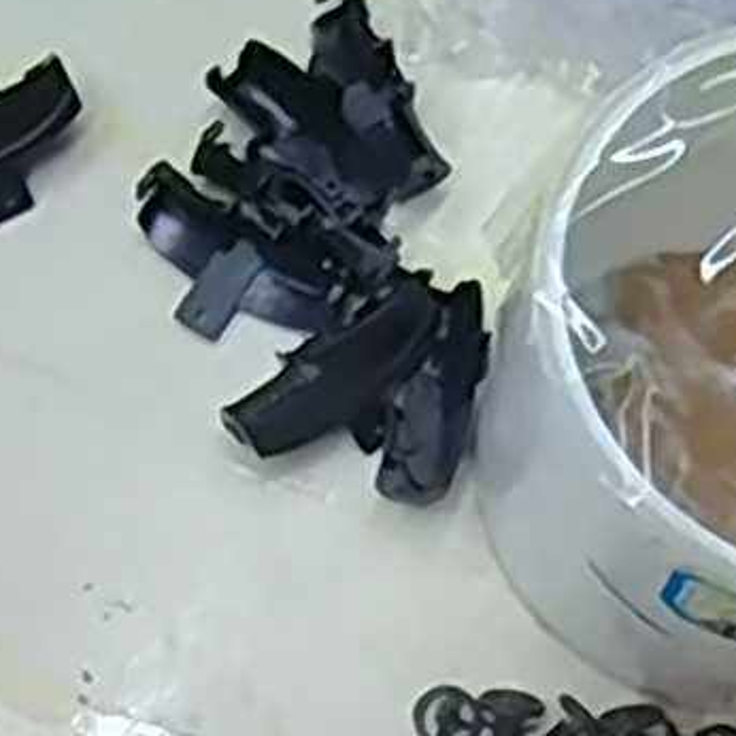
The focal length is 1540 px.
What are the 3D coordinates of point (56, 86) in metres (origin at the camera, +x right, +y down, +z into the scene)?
(-0.058, -0.052, 0.284)

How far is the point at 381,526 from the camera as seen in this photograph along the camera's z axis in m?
0.266

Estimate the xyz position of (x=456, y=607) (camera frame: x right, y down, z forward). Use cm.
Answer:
(1.5, 4.1, 26.2)

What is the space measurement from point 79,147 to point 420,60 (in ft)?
0.221

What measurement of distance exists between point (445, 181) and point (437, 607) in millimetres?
81

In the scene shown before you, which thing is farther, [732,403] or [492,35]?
[492,35]

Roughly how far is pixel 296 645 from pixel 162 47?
118 millimetres

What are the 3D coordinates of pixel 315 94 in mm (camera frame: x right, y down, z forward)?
(-10, -51, 289)

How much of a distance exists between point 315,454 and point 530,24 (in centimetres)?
9.3

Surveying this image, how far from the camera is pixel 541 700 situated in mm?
255

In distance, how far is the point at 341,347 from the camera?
26.7 centimetres

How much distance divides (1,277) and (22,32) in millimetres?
51

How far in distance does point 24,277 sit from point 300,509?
6.7cm

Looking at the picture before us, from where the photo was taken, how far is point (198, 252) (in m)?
0.283

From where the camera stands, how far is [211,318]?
0.279m

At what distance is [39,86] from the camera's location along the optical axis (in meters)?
0.283

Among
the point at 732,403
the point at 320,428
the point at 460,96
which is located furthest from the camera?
the point at 460,96

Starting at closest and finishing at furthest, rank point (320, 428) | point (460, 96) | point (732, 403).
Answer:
point (732, 403)
point (320, 428)
point (460, 96)

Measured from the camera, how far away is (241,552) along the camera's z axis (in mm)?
265

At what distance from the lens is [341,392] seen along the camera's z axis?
0.875ft

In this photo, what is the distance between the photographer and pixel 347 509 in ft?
0.878
